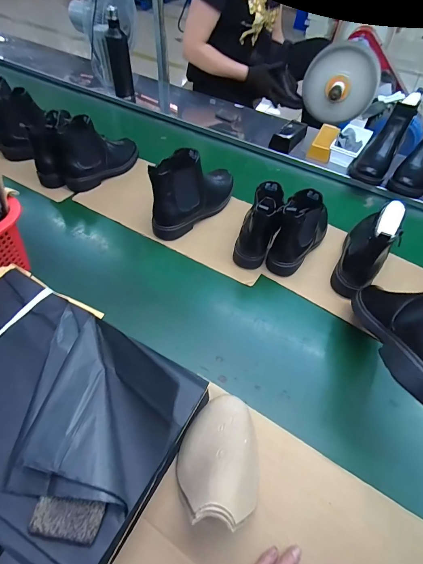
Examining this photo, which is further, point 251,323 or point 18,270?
point 251,323

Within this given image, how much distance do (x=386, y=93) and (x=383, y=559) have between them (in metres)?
1.739

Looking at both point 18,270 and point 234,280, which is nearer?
point 18,270

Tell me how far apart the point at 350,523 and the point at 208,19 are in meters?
1.416

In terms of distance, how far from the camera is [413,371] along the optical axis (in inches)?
14.89

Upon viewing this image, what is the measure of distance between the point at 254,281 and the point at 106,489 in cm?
45.6

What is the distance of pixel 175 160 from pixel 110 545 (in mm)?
633

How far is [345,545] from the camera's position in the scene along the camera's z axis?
383mm

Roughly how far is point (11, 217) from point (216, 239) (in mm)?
413

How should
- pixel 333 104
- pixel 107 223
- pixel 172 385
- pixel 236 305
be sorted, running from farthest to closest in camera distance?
pixel 333 104 → pixel 107 223 → pixel 236 305 → pixel 172 385

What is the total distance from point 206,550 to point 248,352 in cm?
28.3

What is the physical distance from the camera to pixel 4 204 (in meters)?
0.499

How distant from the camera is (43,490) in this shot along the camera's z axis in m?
0.326

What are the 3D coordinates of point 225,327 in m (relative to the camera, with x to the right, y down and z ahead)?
(0.027, 0.090, 0.602)

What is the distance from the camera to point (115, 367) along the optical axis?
406 millimetres

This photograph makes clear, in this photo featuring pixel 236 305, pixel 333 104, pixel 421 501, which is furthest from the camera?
pixel 333 104

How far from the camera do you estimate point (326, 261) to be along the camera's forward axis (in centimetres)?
70.3

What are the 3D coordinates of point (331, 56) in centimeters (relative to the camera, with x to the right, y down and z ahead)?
(42.5, -79.9, 108.3)

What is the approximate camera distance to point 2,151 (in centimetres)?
92.0

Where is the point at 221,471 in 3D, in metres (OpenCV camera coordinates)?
(0.012, 0.228, 0.367)

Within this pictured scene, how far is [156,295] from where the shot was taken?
0.660 m

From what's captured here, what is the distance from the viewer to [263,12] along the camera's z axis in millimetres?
1116

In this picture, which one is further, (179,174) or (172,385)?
(179,174)
